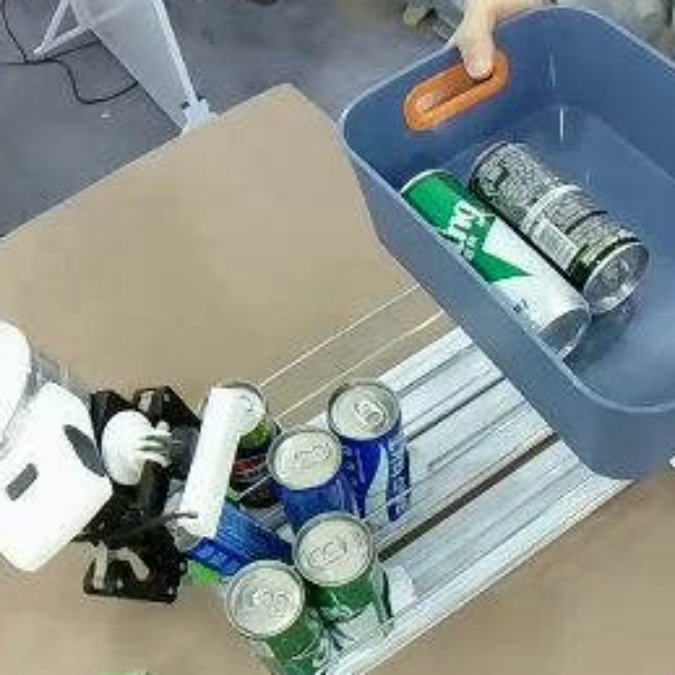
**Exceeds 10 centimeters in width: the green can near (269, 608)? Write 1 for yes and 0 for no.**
0

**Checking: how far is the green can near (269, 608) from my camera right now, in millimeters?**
I'd estimate 578 millimeters.

